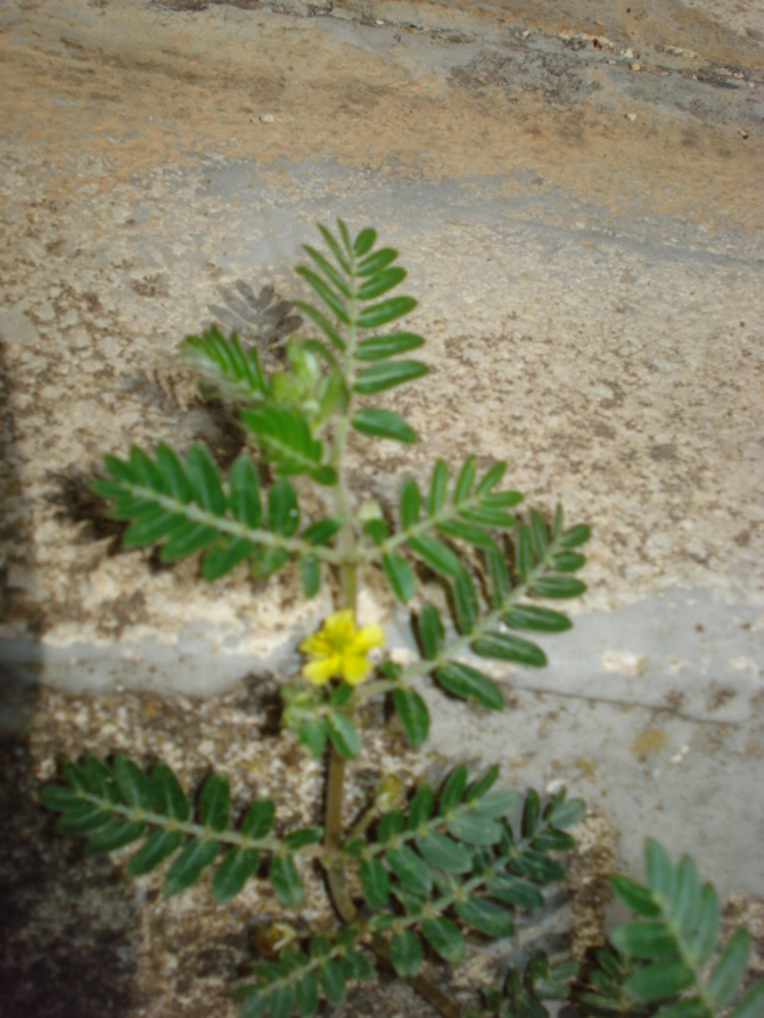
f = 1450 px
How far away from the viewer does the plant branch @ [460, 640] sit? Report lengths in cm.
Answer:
21cm
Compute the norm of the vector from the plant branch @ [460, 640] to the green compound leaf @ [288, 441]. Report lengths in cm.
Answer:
4cm
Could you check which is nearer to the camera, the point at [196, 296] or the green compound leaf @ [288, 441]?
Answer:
the green compound leaf @ [288, 441]
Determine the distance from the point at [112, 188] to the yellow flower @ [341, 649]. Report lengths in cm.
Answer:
12cm
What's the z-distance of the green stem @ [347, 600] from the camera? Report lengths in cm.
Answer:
20cm
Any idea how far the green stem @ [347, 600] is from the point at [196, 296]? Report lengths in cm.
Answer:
8cm
